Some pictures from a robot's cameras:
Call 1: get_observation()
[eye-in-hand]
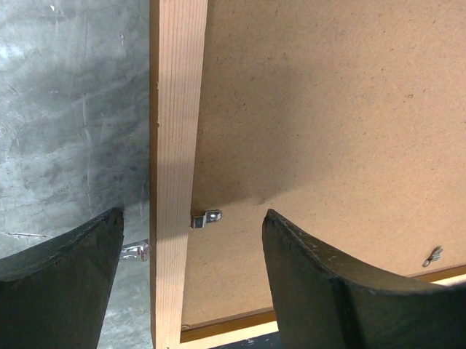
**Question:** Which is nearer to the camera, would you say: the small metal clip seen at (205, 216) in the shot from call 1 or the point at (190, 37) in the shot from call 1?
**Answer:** point at (190, 37) in the shot from call 1

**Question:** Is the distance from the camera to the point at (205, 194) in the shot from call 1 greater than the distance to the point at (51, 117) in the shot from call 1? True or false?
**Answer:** true

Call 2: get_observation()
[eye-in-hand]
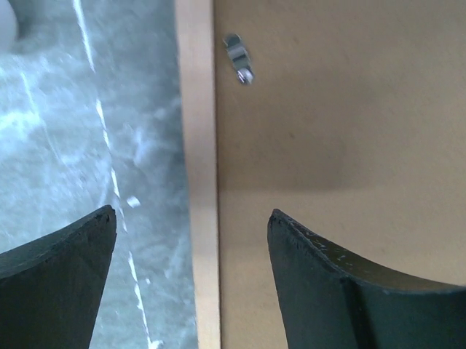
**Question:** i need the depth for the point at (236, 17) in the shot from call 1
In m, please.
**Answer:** 0.113

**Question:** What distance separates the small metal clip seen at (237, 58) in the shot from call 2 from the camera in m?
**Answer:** 0.143

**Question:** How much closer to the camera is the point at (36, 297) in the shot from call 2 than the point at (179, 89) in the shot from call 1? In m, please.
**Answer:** 0.037

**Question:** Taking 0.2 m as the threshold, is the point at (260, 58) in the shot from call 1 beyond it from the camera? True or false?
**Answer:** false

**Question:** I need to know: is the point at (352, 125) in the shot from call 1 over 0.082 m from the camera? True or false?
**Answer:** true

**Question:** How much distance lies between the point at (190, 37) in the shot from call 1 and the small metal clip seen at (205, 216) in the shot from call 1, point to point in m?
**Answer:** 0.086

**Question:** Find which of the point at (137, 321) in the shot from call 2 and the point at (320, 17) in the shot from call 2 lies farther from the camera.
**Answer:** point at (137, 321) in the shot from call 2

